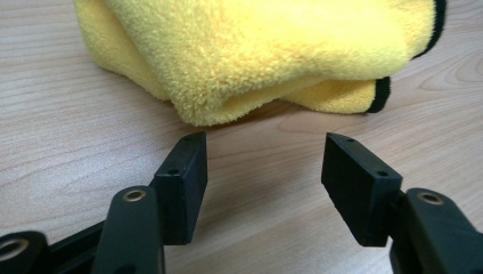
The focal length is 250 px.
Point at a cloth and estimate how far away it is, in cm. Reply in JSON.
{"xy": [268, 51], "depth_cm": 8.6}
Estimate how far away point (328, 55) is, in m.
0.10
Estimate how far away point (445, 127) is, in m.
0.17
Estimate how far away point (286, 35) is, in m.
0.09
